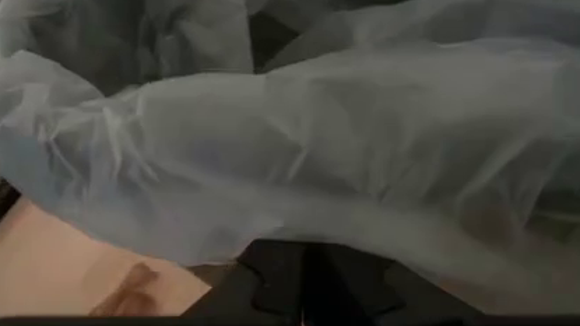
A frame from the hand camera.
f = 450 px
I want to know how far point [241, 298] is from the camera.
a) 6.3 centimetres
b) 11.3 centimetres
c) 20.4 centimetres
a) 6.3 centimetres
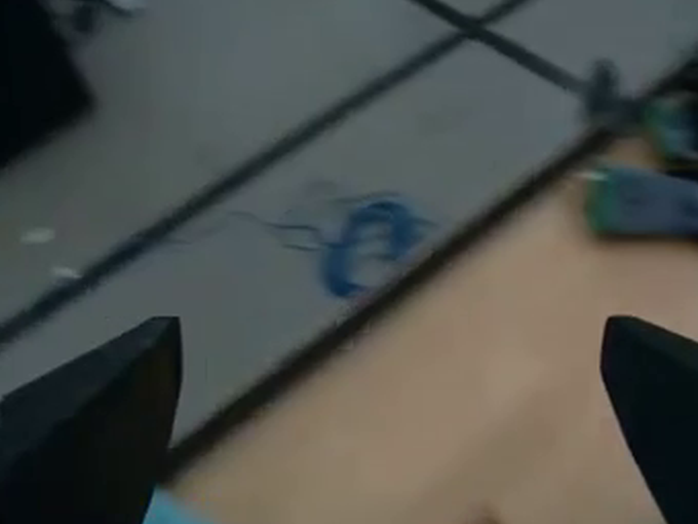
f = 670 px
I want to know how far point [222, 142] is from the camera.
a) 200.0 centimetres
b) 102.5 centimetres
a) 200.0 centimetres
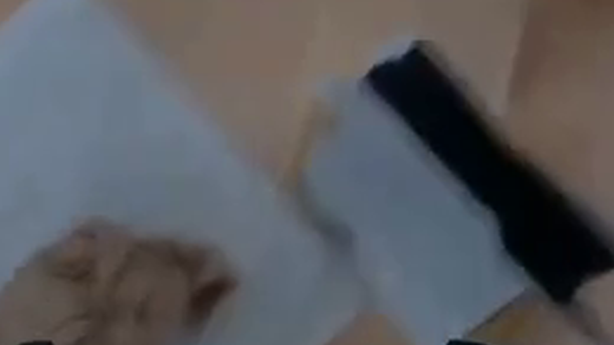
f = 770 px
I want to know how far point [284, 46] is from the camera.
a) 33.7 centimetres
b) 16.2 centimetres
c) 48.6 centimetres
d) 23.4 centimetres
b) 16.2 centimetres
